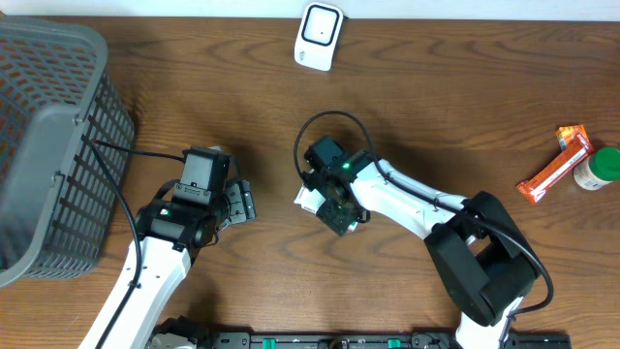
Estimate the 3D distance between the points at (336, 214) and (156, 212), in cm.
37.5
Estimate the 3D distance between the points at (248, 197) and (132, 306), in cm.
29.5
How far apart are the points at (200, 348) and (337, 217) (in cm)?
32.2
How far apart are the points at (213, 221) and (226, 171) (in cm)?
7.7
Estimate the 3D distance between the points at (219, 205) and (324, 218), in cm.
25.0
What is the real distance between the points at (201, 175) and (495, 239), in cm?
37.5
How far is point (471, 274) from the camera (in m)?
0.472
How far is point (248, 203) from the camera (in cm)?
72.7
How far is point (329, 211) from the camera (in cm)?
82.6
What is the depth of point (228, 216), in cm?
71.0
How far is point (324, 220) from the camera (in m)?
0.842
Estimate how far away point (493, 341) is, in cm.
60.7
